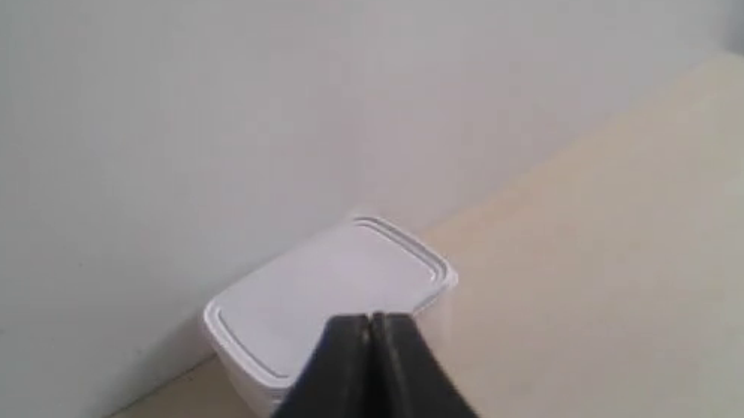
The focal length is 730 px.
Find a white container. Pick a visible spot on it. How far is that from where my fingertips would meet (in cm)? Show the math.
Where the fingertips would meet: at (372, 368), depth ≈ 12.0 cm
White container: at (264, 325), depth ≈ 56.4 cm
Forward = object depth − fingertip depth = 56.4 − 12.0 = 44.4 cm
Right of the fingertips ≈ -7.7 cm
Down from the fingertips ≈ 8.6 cm
Distance = √(forward² + right² + down²) = √(44.4² + (-7.7)² + 8.6²) = 45.9 cm
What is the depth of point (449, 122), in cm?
67.8
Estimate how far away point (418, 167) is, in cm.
67.9
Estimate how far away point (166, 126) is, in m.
0.510
